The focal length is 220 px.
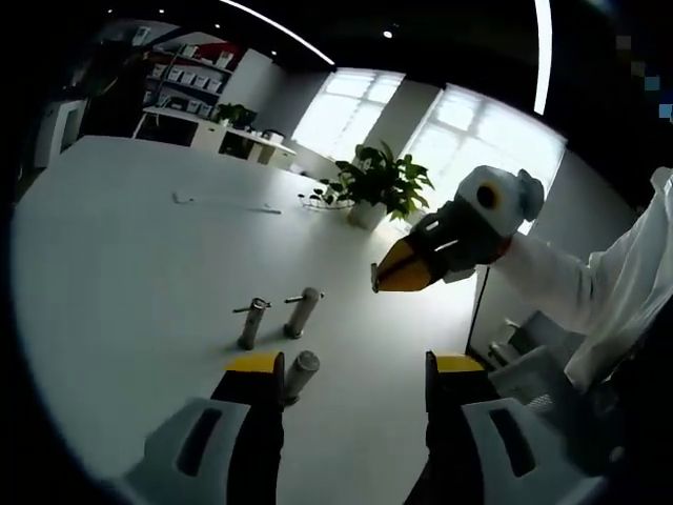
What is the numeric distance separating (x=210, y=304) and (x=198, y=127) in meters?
2.756

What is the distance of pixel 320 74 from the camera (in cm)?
348.5

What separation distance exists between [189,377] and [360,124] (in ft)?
11.878

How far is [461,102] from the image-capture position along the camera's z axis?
2110mm

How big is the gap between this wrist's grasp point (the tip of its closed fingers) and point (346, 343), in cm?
18.6

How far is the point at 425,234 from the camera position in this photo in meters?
0.215

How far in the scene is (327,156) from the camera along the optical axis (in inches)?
131.97

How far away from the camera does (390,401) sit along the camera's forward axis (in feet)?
0.753

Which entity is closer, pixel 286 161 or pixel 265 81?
pixel 286 161

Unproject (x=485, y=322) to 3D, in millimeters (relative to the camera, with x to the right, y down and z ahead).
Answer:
(1489, 724, 2077)

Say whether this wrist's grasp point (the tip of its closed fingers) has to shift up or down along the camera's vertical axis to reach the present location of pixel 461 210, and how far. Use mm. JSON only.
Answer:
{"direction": "up", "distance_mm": 109}

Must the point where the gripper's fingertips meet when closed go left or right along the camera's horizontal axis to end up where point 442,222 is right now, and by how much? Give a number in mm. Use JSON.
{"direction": "right", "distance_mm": 93}

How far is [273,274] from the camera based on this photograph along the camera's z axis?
13.38 inches

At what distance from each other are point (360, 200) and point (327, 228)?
265 mm

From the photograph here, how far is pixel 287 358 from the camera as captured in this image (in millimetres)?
220

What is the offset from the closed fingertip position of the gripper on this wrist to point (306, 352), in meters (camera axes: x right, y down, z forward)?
(-0.039, 0.018, 0.048)

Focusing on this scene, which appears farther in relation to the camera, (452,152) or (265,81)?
(265,81)

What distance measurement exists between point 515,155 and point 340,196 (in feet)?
7.755

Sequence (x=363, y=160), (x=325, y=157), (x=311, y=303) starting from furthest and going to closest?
(x=325, y=157)
(x=363, y=160)
(x=311, y=303)

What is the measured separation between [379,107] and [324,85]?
155.5 cm

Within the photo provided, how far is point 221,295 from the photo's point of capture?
24.0cm

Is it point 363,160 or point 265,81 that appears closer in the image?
point 363,160

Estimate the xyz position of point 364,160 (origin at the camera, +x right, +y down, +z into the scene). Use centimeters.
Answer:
(5.5, -39.5, 85.2)

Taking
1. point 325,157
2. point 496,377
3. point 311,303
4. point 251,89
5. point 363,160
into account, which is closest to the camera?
point 311,303

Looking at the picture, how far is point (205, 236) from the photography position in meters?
0.315

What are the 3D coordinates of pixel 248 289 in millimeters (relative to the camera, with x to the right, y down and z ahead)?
(-138, 44, 278)

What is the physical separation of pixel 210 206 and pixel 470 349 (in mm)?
2679
